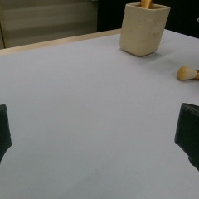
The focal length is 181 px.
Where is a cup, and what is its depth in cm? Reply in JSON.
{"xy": [142, 27], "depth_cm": 40.2}
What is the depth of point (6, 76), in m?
0.348
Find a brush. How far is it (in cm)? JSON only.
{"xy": [189, 74], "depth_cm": 35.1}
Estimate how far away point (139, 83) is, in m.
0.344
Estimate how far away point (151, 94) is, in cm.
31.2
